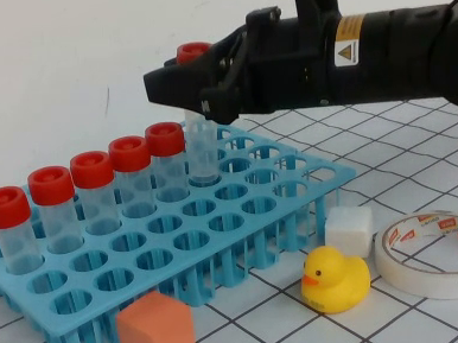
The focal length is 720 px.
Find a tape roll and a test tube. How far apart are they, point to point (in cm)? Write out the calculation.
Tape roll: pixel (420, 283), depth ≈ 49.3 cm
Test tube: pixel (165, 138), depth ≈ 51.3 cm
Offset in the image plane ≈ 20.3 cm
Depth offset = 51.3 - 49.3 = 2.0 cm
Total distance = sqrt(offset in the image plane^2 + depth offset^2) = sqrt(20.3^2 + 2.0^2) = 20.4 cm
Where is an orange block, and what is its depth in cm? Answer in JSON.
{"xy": [157, 337], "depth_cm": 43.6}
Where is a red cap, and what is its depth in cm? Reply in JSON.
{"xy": [4, 205], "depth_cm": 44.7}
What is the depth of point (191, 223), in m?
0.515
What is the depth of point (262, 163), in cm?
58.7
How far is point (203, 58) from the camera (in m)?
0.474
